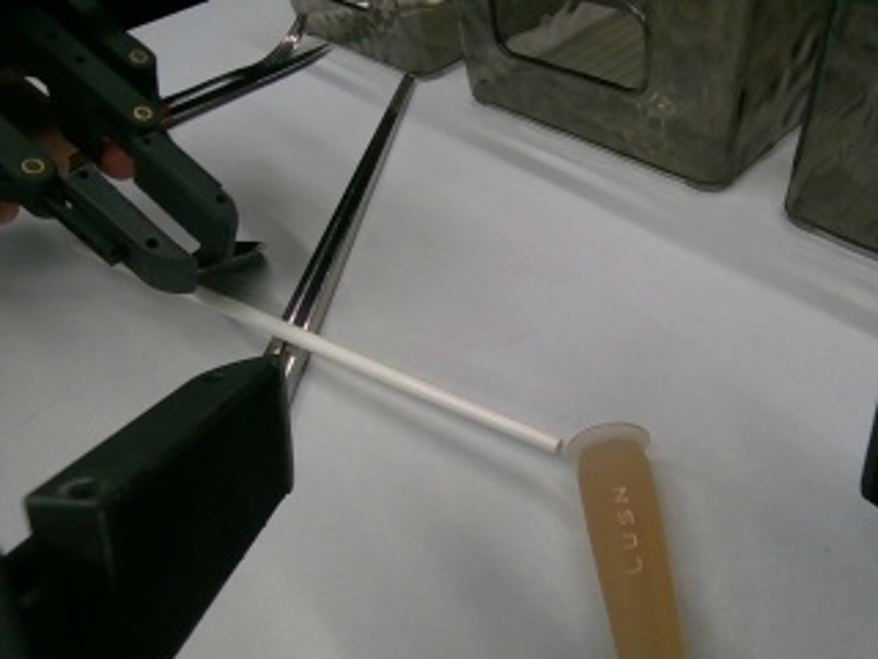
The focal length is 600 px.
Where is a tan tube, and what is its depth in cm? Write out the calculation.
Location: (607, 448)
Edge pixels: (593, 550), (663, 537)
Size in pixels = √((663 − 593)² + (550 − 537)²) = 71 px
Real size ≈ 1.6 cm
Depth = focal length × real size / size in pixels = 600 × 1.6 / 71 = 13.5 cm
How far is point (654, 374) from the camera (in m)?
0.176
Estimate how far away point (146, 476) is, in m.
0.061
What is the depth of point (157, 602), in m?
0.064
